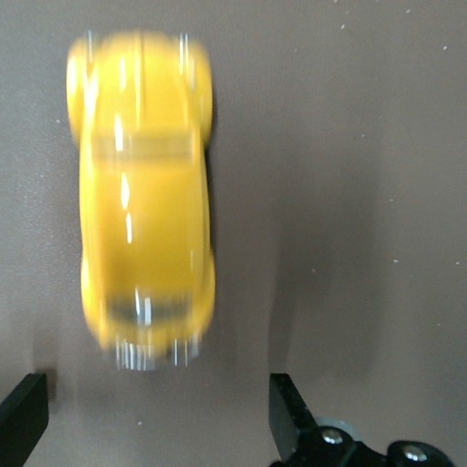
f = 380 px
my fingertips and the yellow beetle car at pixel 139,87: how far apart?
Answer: Approx. 4.7in.
